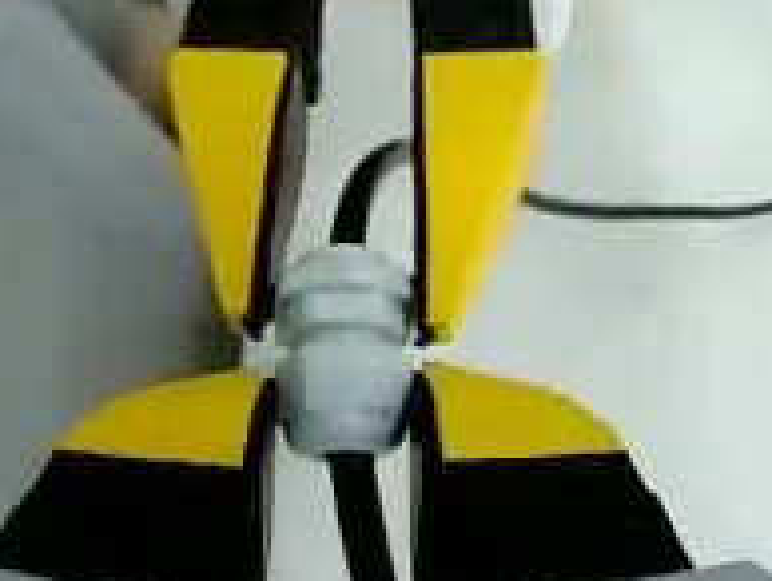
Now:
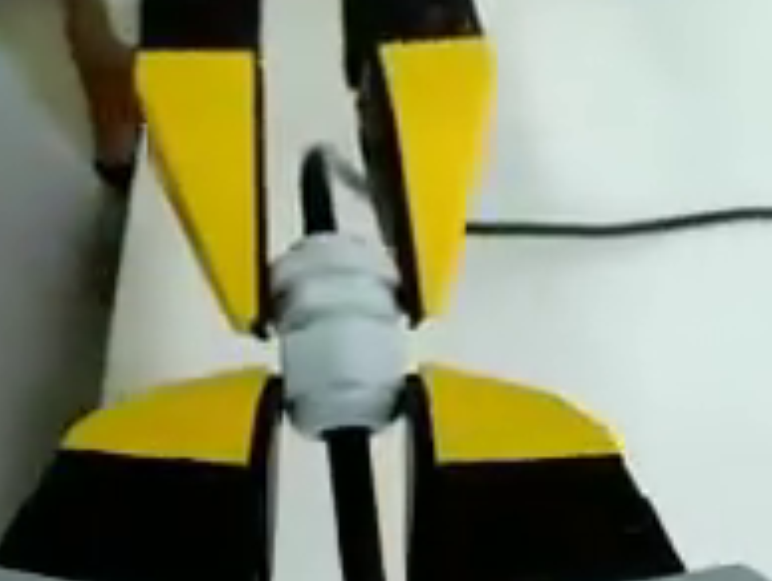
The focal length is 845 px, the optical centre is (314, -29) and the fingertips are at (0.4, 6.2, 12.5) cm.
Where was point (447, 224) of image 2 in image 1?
[476, 235]
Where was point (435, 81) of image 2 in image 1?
[475, 94]
